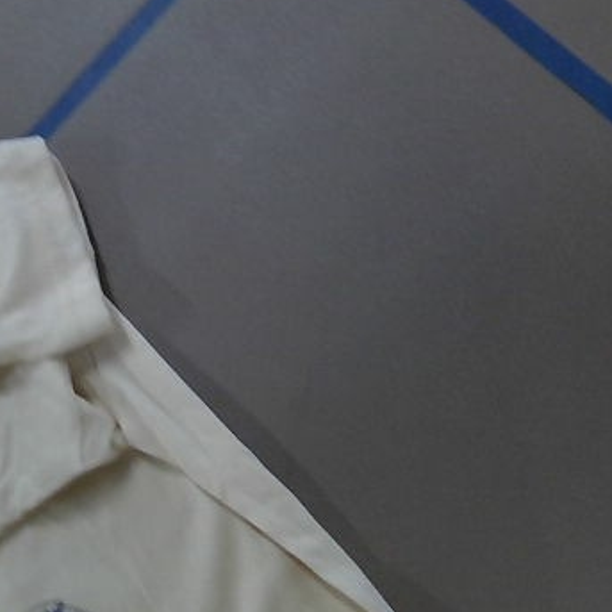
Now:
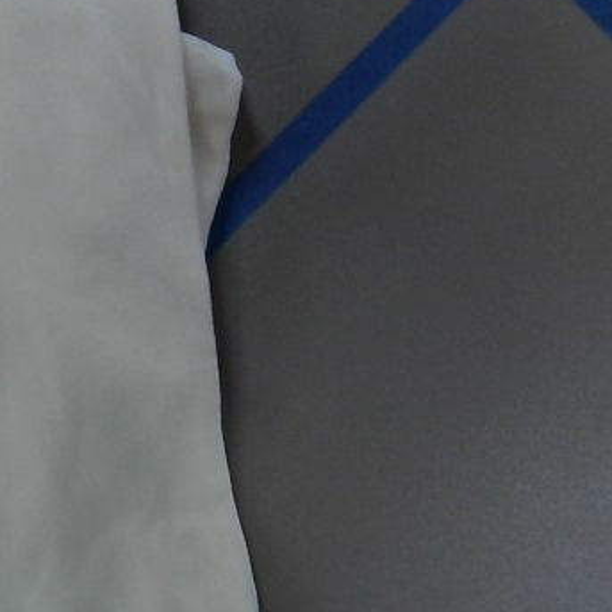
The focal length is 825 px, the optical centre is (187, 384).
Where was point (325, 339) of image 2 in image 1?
out of view
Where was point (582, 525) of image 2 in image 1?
out of view
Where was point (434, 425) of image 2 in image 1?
out of view
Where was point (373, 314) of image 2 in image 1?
out of view
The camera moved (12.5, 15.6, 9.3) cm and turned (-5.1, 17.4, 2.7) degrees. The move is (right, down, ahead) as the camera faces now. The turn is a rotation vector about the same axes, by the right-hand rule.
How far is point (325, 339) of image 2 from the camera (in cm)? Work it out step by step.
Same point in image 1: out of view, so can't triangulate
Depth by eye ≈ 22.4 cm
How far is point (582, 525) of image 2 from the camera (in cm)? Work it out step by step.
Same point in image 1: out of view, so can't triangulate
Depth by eye ≈ 22.4 cm
